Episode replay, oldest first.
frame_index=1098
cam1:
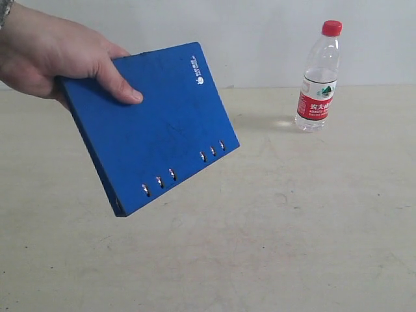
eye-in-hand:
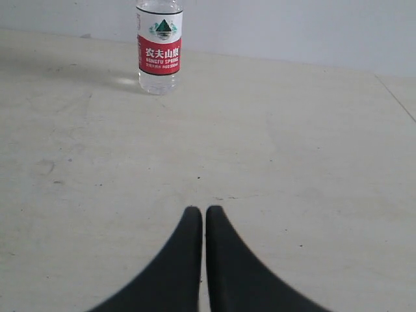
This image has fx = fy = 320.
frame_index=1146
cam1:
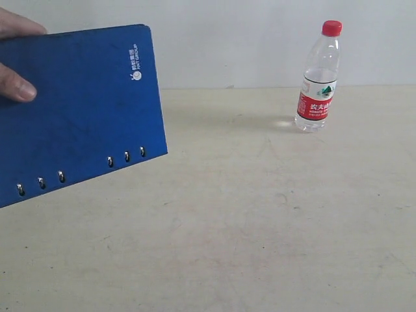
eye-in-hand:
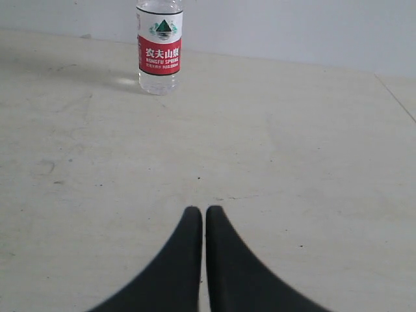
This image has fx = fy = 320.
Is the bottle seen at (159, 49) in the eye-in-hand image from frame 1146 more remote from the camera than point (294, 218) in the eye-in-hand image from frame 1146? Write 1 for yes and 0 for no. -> 1
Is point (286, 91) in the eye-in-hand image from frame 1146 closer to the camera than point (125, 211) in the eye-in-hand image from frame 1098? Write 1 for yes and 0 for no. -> 0
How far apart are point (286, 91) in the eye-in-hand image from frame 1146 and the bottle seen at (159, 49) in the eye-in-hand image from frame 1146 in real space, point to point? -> 23.7 centimeters
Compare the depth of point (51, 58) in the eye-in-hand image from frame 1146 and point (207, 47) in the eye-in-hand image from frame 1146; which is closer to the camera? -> Point (51, 58) in the eye-in-hand image from frame 1146
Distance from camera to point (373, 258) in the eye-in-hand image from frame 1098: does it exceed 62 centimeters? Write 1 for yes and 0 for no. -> 0
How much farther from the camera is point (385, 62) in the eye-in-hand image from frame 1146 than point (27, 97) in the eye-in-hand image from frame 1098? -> 18.7 centimeters
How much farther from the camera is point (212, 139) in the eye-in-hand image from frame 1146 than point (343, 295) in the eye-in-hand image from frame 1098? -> 15.3 centimeters
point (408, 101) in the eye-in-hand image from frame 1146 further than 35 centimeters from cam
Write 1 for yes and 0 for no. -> 1
